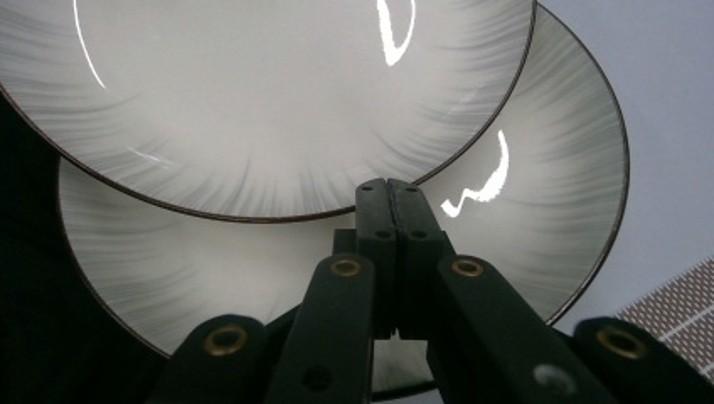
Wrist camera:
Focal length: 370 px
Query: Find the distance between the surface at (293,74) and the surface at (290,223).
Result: roughly 0.071 m
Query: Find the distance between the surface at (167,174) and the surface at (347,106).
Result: roughly 0.074 m
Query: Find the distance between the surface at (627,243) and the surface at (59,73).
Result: roughly 0.213 m
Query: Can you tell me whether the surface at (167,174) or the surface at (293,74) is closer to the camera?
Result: the surface at (167,174)
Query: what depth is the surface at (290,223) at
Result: roughly 0.124 m
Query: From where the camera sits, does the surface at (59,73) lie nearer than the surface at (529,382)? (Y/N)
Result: N
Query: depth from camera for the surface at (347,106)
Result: roughly 0.153 m
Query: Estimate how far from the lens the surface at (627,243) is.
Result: roughly 0.137 m
